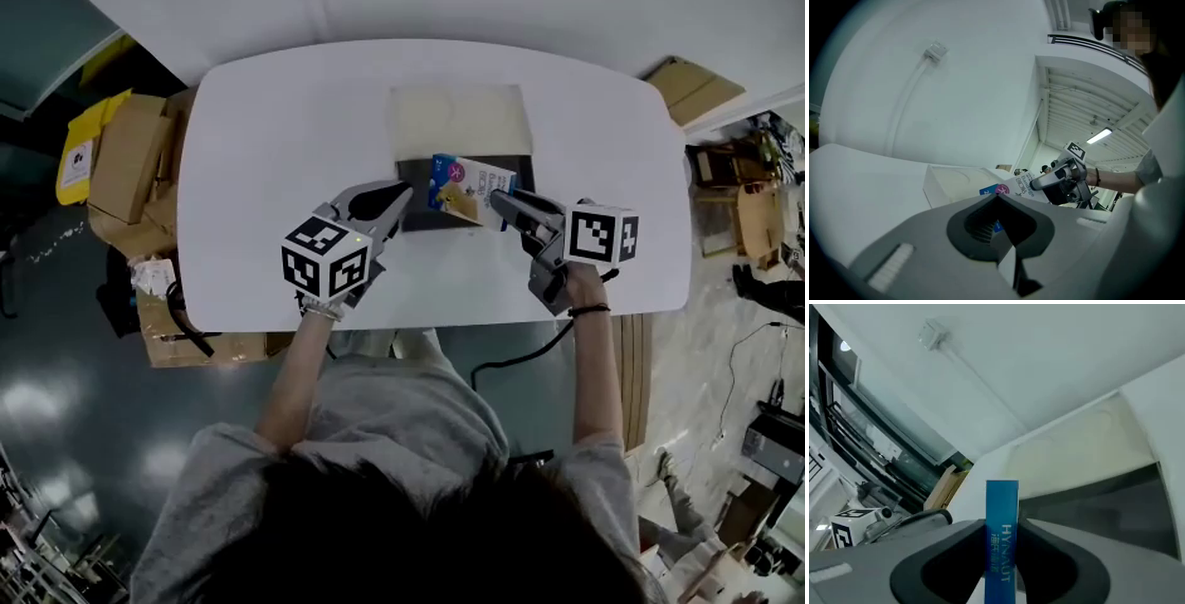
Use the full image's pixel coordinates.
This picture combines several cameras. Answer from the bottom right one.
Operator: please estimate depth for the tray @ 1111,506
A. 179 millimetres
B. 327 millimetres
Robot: A
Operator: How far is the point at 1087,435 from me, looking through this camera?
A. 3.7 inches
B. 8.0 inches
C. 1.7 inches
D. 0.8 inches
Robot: B
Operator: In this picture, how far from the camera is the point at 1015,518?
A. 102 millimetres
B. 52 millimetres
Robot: A
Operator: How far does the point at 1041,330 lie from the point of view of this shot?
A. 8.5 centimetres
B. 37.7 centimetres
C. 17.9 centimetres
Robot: B
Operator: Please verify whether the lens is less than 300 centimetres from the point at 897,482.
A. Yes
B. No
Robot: A
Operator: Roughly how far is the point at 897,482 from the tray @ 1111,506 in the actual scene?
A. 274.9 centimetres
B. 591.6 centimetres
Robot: A
